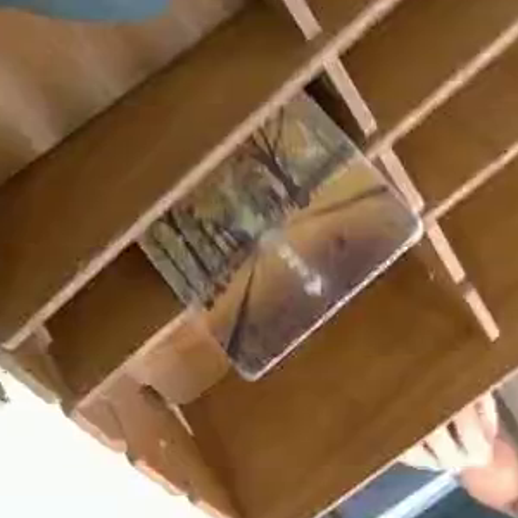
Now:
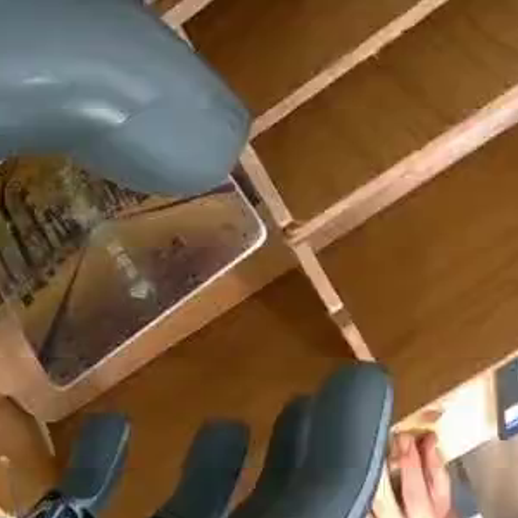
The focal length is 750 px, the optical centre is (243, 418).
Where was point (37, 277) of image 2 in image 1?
[215, 283]
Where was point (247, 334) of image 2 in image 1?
[359, 305]
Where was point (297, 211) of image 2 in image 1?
[429, 197]
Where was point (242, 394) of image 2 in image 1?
[364, 360]
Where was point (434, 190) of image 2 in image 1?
[516, 155]
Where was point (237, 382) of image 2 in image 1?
[357, 349]
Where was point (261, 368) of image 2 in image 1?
[378, 335]
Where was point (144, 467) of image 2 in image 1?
[281, 434]
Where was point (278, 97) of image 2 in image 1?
[416, 103]
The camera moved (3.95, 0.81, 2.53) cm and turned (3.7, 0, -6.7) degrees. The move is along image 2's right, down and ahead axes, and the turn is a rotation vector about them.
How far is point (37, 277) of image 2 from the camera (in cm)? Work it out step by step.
Same point in image 1: (215, 283)
Lens distortion: small
With the camera's turn undone = (215, 283) rotated by (-3.7, 0, 6.7) degrees = (228, 330)
Parallax in x = 228 - 37 = 191 px
Pixels from centre = 228 - 243 = -15 px
Depth = (focal length · move right - pixels from centre · move ahead) / parallax = (750 · 3.95 - (-15) · 2.53) / 191 = (2962.5 - (-37.95)) / 191 = 3000.45 / 191 = 15.7 cm
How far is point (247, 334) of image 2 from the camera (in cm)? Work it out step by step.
Same point in image 1: (359, 305)
Lens distortion: small
With the camera's turn undone = (359, 305) rotated by (-3.7, 0, 6.7) degrees = (368, 368)
Parallax in x = 368 - 247 = 121 px
Pixels from centre = 368 - 243 = 125 px
Depth = (focal length · move right - pixels from centre · move ahead) / parallax = (750 · 3.95 - 125 · 2.53) / 121 = (2962.5 - 316.25) / 121 = 2646.25 / 121 = 21.9 cm
